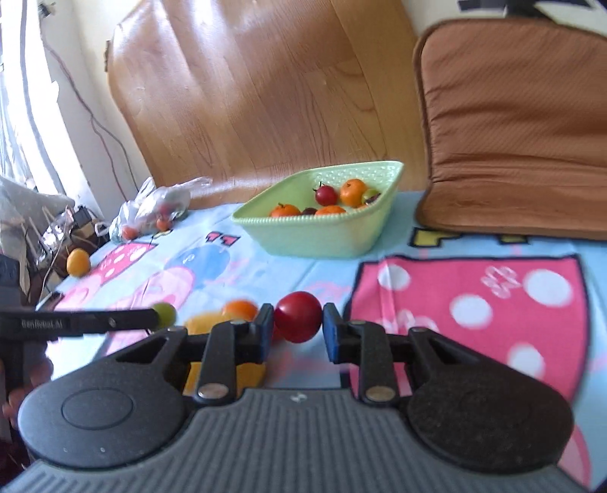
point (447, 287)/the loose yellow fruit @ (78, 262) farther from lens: The loose yellow fruit @ (78, 262).
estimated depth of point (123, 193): 33 in.
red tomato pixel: (298, 317)
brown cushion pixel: (512, 125)
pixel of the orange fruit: (240, 309)
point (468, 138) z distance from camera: 12 in.
